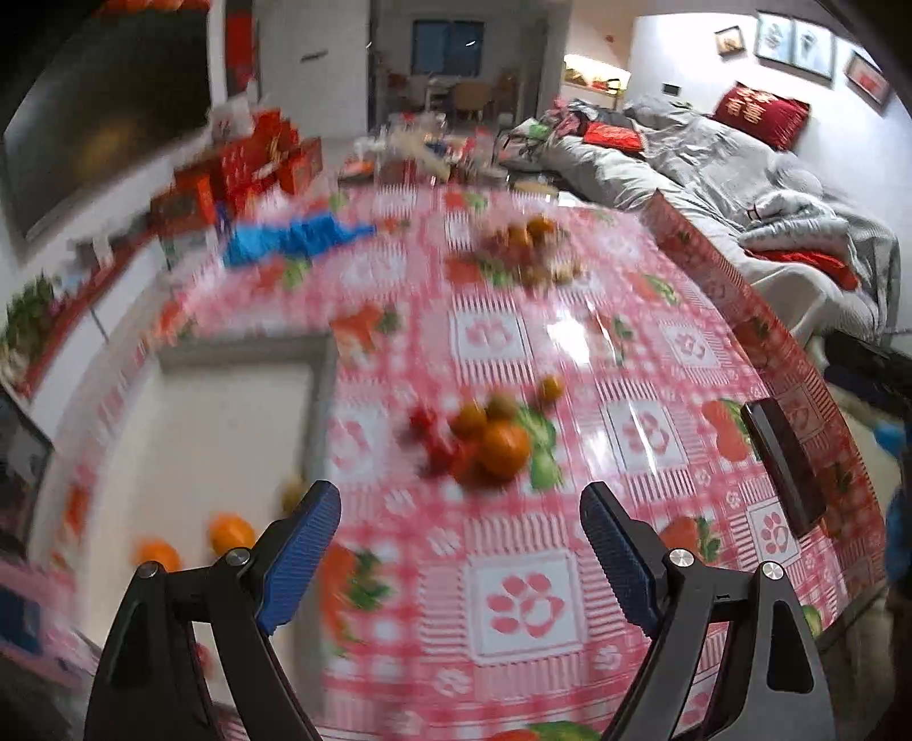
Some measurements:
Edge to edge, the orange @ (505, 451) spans 1.4 inches.
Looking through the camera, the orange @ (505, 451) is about 9.1 inches away.
